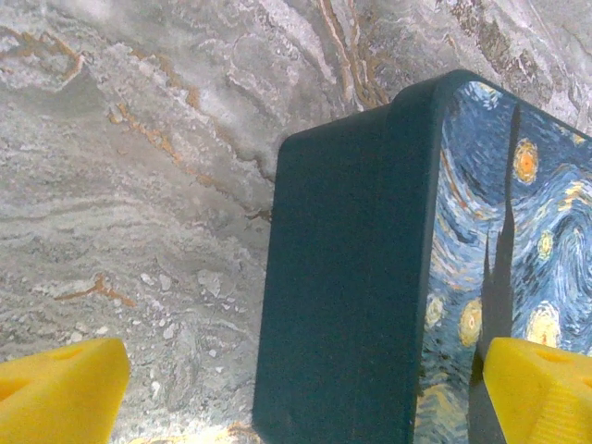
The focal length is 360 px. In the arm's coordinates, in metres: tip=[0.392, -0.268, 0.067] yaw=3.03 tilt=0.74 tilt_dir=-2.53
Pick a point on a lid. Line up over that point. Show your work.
Lid: pixel (546, 185)
Spot straight below the gripper: (230, 319)
Error right in the image ~ 0.066 m
Error up in the image ~ 0.046 m
Image right, in the arm's axes = (cos(yaw), sin(yaw)) = (cos(3.03), sin(3.03)) = (-0.994, 0.111)
Image up, in the arm's axes = (-sin(yaw), cos(yaw)) = (-0.111, -0.994)
Move = error right * image right + error up * image up = 0.066 * (-0.994, 0.111) + 0.046 * (-0.111, -0.994) = (-0.071, -0.038) m
Goal = tip + move = (0.392, -0.268) + (-0.071, -0.038) = (0.321, -0.306) m
Distance to move = sqrt((-0.071)**2 + (-0.038)**2) = 0.081 m
Lined up before moving (within 0.02 m)? 0.081 >= 0.02, so no
